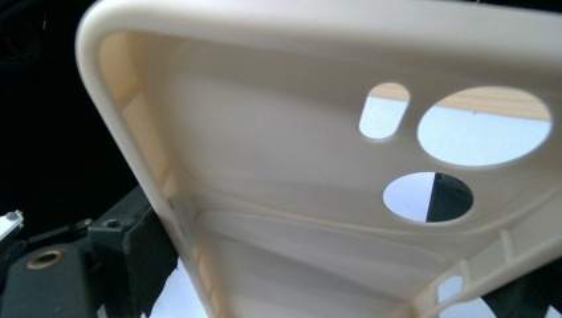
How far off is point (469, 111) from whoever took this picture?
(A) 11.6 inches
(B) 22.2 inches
A
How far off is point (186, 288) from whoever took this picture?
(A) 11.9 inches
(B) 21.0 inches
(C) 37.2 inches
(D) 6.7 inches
A
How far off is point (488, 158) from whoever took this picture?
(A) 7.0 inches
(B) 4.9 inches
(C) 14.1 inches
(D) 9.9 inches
D
